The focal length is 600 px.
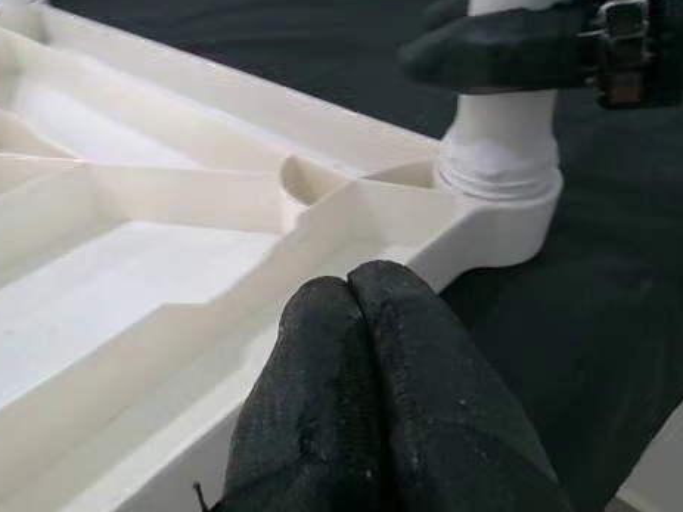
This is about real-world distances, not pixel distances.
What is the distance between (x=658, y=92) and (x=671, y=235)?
0.409 ft

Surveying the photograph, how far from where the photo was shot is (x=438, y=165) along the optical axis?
0.267m

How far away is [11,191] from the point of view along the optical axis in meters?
0.248

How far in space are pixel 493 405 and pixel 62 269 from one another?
0.232 m

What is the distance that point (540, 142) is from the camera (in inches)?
9.60

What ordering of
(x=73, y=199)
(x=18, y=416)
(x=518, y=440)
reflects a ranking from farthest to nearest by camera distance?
1. (x=73, y=199)
2. (x=18, y=416)
3. (x=518, y=440)

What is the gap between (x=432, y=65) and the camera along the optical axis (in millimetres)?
229

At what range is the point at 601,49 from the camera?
0.652 ft

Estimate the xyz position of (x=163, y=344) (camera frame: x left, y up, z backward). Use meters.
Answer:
(0.058, -0.029, -0.196)

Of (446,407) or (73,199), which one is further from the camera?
(73,199)

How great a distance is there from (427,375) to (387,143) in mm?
231

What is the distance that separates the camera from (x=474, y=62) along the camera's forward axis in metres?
0.216

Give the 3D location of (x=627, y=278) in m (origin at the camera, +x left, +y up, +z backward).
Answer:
(-0.129, -0.010, -0.278)

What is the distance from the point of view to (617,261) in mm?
286

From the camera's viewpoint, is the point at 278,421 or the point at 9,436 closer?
the point at 278,421

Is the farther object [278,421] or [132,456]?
[132,456]

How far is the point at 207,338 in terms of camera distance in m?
0.210

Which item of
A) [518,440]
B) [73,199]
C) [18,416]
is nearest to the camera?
[518,440]

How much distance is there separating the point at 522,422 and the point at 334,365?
0.021 meters

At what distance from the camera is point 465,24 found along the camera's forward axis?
0.709 ft

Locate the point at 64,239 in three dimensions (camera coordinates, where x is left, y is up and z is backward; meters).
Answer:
(0.126, 0.007, -0.268)

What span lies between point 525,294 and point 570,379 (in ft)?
0.139

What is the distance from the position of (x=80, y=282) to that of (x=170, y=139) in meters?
0.120
